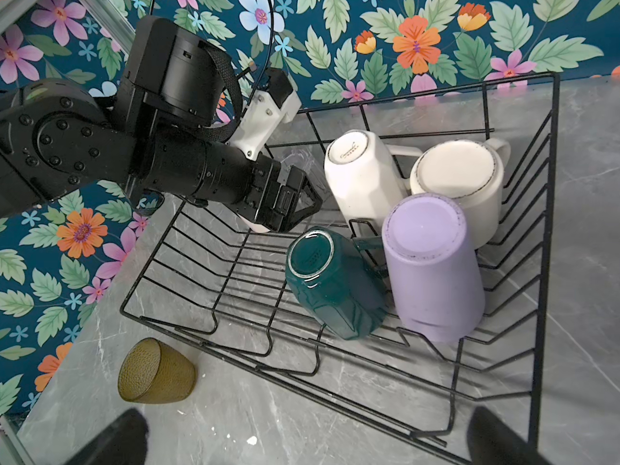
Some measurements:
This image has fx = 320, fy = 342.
Gust hitting the lilac tumbler on its centre-facing side: would it move left or right in the photo?
Right
Would a block dropped immediately to the image-left of the lilac tumbler crowd the space between the lilac tumbler and the dark green mug?
Yes
